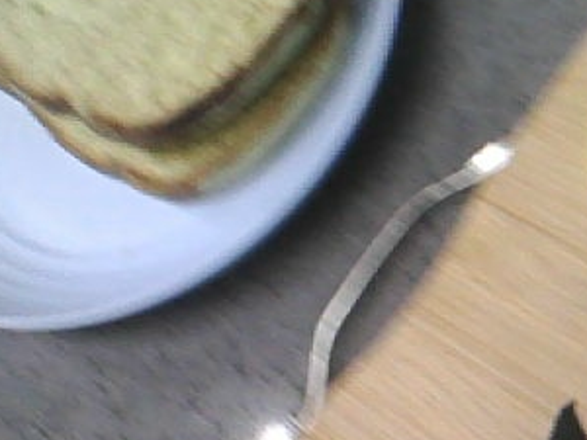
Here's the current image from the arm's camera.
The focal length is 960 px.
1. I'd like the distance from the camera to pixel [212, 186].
0.331 meters
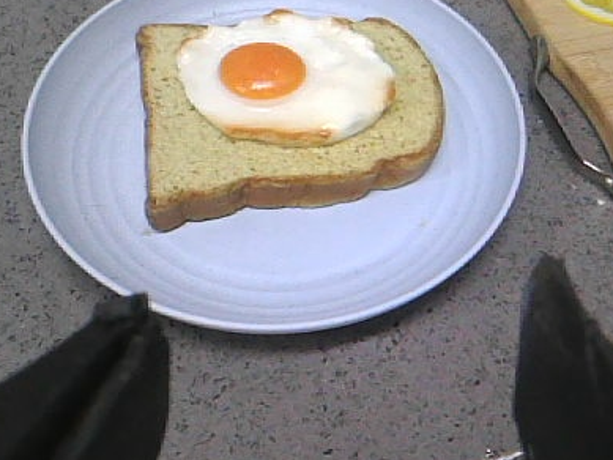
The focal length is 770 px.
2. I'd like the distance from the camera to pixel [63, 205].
0.338 meters
